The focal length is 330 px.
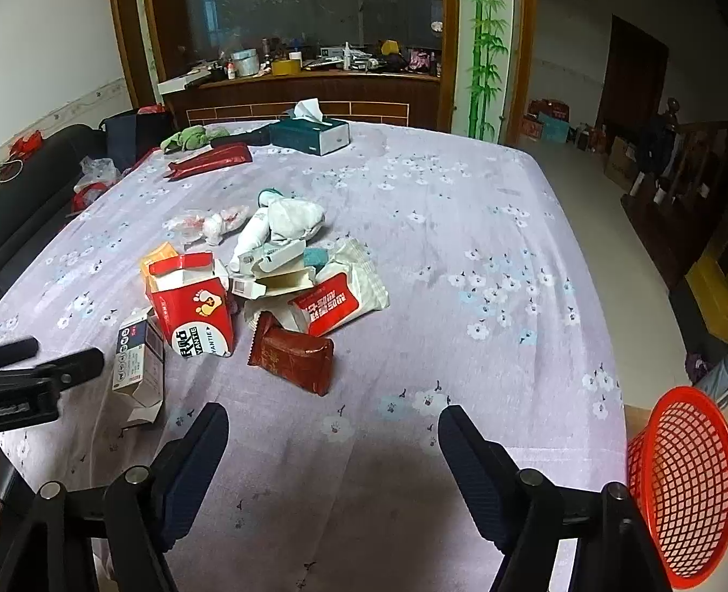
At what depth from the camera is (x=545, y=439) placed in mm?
216

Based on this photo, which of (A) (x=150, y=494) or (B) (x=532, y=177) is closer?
(A) (x=150, y=494)

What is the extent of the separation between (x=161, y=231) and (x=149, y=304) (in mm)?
160

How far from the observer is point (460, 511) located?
183 mm

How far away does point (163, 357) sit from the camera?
0.259 m

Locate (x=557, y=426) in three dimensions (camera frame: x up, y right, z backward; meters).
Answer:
(-0.102, 0.161, -0.223)

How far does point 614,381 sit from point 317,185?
0.475 metres

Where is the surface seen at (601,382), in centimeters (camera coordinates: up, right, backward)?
(-7.5, 22.8, -24.7)

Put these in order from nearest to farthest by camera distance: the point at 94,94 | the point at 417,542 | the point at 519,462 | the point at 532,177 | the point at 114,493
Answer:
the point at 114,493 → the point at 417,542 → the point at 519,462 → the point at 532,177 → the point at 94,94

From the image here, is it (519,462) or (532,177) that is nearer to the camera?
(519,462)

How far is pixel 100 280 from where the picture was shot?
0.342 meters

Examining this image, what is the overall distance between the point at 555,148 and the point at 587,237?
195.6 centimetres

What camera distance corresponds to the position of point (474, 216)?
1.453 feet

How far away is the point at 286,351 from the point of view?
9.20 inches

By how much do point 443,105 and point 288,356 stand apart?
3.621 feet

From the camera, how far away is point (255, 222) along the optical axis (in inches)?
14.80

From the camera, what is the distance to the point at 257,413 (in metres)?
0.234

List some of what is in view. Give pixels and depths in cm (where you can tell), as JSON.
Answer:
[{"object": "red mesh basket", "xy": [685, 487]}, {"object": "red carton", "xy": [194, 309], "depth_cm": 25.3}, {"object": "desk", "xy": [474, 282], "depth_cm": 34.5}, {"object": "glossy maroon wrapper", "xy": [293, 360], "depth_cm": 23.3}]
